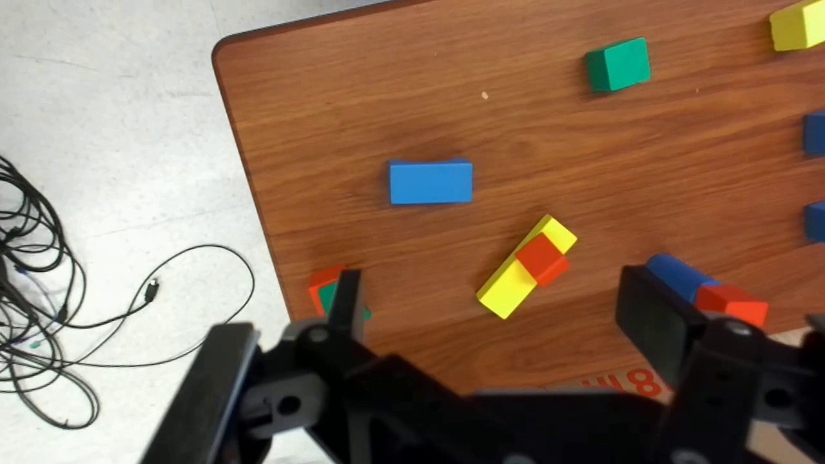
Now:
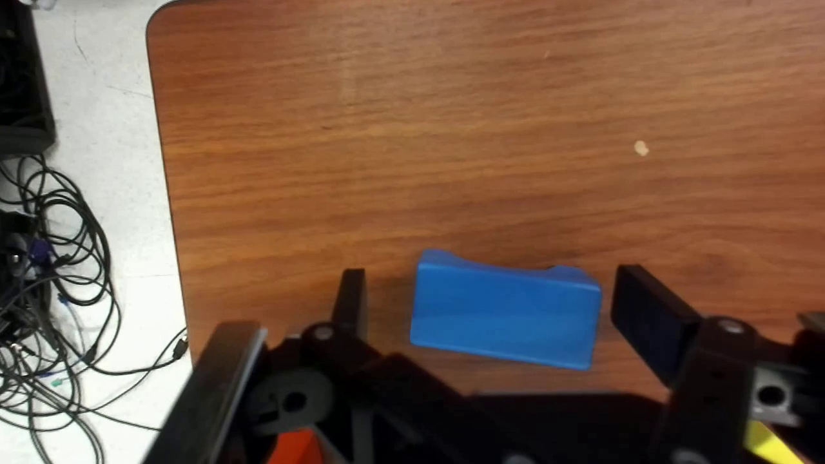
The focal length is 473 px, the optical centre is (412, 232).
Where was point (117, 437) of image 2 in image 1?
[107, 380]
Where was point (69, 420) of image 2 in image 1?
[56, 375]
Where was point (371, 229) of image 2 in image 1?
[360, 153]
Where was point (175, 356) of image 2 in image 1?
[147, 299]
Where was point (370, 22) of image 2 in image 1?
[344, 44]
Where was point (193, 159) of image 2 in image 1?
[253, 129]
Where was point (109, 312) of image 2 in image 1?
[72, 273]
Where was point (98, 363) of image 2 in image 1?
[71, 321]
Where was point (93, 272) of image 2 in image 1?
[47, 238]
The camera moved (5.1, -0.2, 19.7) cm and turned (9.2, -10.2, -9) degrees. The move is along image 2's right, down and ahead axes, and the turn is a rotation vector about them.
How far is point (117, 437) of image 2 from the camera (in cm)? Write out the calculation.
In image 1: (107, 380)
Lens distortion: small
Corrected for the turn = (107, 380) rotated by (-9.2, 10.2, 9) degrees = (179, 407)
Disparity in x = 179 - 117 = 62 px
Pixels from centre = 179 - 412 = -233 px
Depth = (focal length * move right - pixels from centre * move ahead) / disparity = (473 * 5.1 - (-233) * 19.7) / 62 = (2412.3 - (-4590.1)) / 62 = 7002.4 / 62 = 112.9 cm
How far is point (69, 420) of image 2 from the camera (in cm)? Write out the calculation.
In image 1: (56, 375)
Lens distortion: small
Corrected for the turn = (56, 375) rotated by (-9.2, 10.2, 9) degrees = (138, 392)
Disparity in x = 138 - 69 = 69 px
Pixels from centre = 138 - 412 = -274 px
Depth = (focal length * move right - pixels from centre * move ahead) / disparity = (473 * 5.1 - (-274) * 19.7) / 69 = (2412.3 - (-5397.8)) / 69 = 7810.1 / 69 = 113.2 cm
